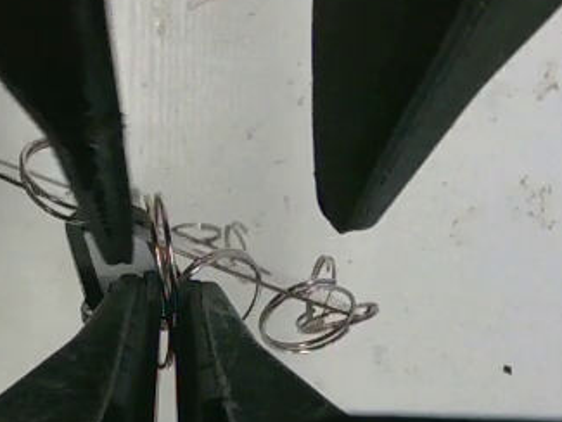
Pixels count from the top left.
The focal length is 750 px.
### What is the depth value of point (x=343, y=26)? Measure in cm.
About 10.7 cm

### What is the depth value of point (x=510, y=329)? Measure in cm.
About 46.9 cm

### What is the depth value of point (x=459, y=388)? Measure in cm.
About 46.5 cm

